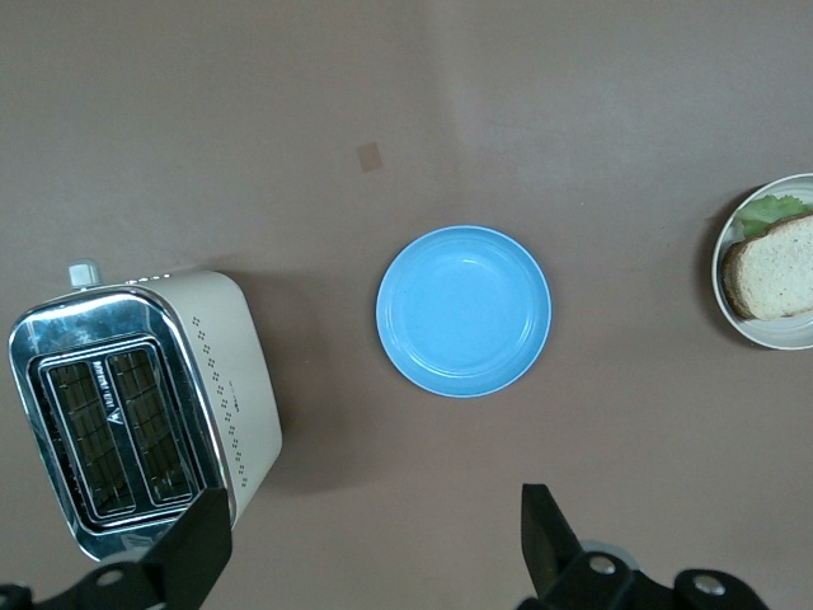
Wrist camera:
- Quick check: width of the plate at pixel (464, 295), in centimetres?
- 19.9 centimetres.
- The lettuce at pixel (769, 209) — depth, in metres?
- 0.553 metres.
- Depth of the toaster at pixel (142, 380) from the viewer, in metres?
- 0.435 metres.
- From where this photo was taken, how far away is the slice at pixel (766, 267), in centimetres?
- 55.4 centimetres.
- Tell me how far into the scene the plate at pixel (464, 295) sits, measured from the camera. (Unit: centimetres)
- 57.0 centimetres.
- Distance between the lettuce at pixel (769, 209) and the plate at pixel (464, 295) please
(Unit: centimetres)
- 35.9 centimetres.
